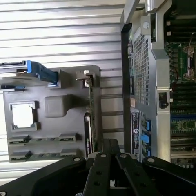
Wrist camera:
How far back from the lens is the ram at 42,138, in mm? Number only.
354
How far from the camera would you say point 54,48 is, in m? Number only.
0.368
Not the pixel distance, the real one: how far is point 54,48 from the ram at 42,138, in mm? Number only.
207
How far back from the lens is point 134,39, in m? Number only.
0.292
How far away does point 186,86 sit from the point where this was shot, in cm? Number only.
34.7
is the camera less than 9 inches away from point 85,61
No
